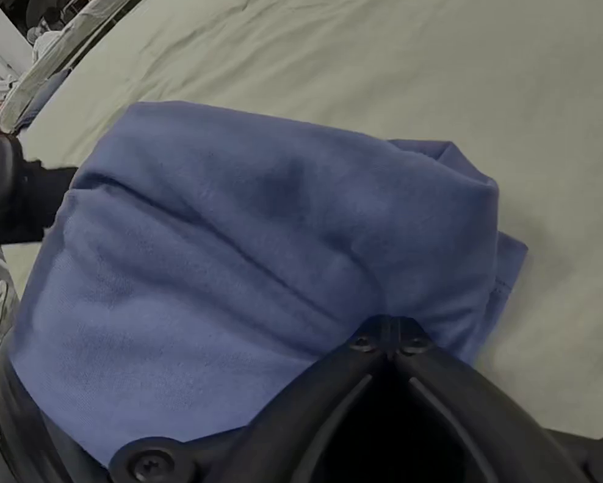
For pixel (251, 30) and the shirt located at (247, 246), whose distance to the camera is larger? It would be pixel (251, 30).
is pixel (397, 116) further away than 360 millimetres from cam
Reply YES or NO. NO
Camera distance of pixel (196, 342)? Its depth is about 192 millimetres.
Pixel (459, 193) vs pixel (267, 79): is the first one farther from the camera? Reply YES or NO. NO
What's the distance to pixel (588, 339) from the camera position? 79 millimetres or so.
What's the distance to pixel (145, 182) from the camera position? Approximately 217 millimetres.
